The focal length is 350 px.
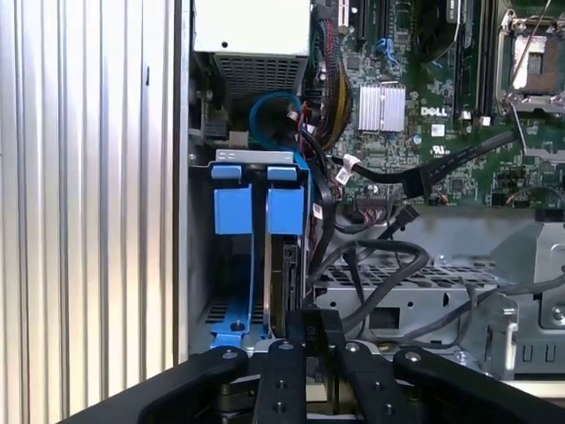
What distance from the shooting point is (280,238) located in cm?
20.8

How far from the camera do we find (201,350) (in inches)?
7.94

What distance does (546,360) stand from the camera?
27.3 centimetres

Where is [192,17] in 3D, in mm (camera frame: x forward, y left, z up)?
(181, 48, 104)

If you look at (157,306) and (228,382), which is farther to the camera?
(157,306)

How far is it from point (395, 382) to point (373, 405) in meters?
0.013

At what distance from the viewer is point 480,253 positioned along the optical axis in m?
0.365

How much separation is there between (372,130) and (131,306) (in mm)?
296

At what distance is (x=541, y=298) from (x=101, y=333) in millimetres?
402

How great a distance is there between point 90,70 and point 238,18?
9.07 inches

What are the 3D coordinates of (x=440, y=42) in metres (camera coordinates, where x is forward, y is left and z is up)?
(0.274, -0.124, 0.137)

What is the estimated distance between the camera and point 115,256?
0.350 meters

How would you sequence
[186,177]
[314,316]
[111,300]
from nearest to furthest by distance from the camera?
[314,316] → [186,177] → [111,300]

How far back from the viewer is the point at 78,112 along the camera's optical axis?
1.116 ft

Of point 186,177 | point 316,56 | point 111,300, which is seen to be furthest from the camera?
point 111,300

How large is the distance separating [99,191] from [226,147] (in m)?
0.178

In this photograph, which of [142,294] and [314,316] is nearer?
[314,316]

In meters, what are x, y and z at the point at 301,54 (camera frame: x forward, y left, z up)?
(0.187, -0.010, 0.087)

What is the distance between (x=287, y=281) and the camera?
210mm

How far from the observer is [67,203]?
1.127 feet

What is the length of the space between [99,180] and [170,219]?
0.262 ft

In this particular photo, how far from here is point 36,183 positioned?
34.1 centimetres
